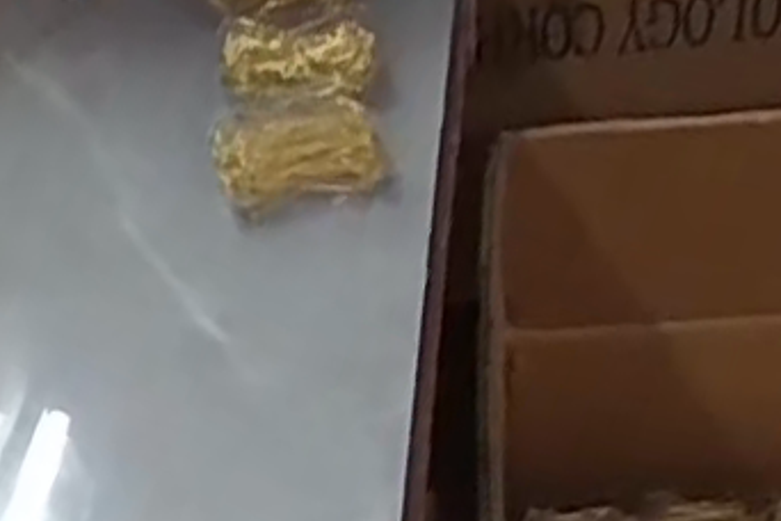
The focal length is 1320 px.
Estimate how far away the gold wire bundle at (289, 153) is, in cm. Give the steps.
Endpoints: (214, 164), (380, 139)
Actual size ≈ 7.5 cm
Size in pixels = √((380 − 214)² + (164 − 139)²) = 168 px
Distance = focal length × actual size ÷ size in pixels = 1320 × 7.5 ÷ 168 = 58.9 cm
